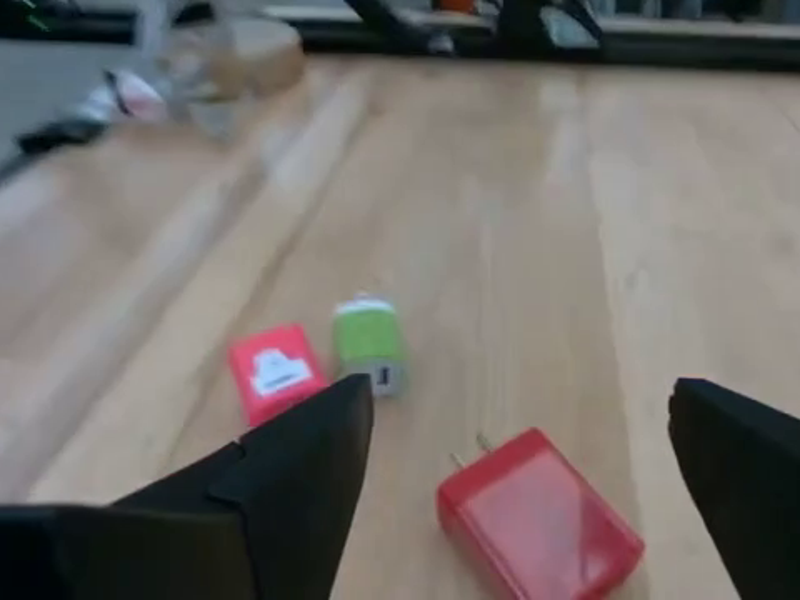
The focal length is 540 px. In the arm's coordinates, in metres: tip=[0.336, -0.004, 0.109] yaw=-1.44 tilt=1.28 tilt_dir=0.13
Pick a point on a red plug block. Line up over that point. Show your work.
Red plug block: pixel (554, 549)
Spot straight below the gripper: (498, 583)
Gap right in the picture ≈ 0.019 m
Gap up in the picture ≈ 0.011 m
Picture right, in the arm's axes = (cos(yaw), sin(yaw)) = (cos(-1.44), sin(-1.44)) = (0.130, -0.991)
Picture up, in the arm's axes = (-sin(yaw), cos(yaw)) = (0.991, 0.130)
Move = gap right × picture right + gap up × picture up = 0.019 × (0.130, -0.991) + 0.011 × (0.991, 0.130) = (0.013, -0.017) m
Target = tip + move = (0.336, -0.004) + (0.013, -0.017) = (0.349, -0.021) m
Distance to move = √(0.013² + (-0.017)²) = 0.021 m
Lined up before moving (within 0.02 m)? 0.021 ≥ 0.02, so no
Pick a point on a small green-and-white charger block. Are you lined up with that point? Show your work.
Small green-and-white charger block: pixel (369, 342)
Spot straight below the gripper: (498, 583)
Gap right in the picture ≈ -0.052 m
Gap up in the picture ≈ 0.099 m
Picture right, in the arm's axes = (cos(yaw), sin(yaw)) = (cos(-1.44), sin(-1.44)) = (0.130, -0.991)
Picture up, in the arm's axes = (-sin(yaw), cos(yaw)) = (0.991, 0.130)
Move = gap right × picture right + gap up × picture up = -0.052 × (0.130, -0.991) + 0.099 × (0.991, 0.130) = (0.091, 0.064) m
Target = tip + move = (0.336, -0.004) + (0.091, 0.064) = (0.427, 0.060) m
Distance to move = √(0.091² + 0.064²) = 0.111 m
Lined up (within 0.02 m)? 0.111 ≥ 0.02, so no
